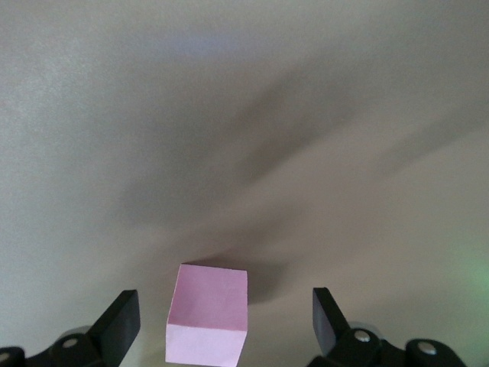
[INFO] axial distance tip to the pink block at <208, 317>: 6.7 centimeters.
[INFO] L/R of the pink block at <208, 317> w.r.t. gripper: Left.
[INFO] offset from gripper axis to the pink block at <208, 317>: Left by 1.9 centimeters, down by 5.5 centimeters.
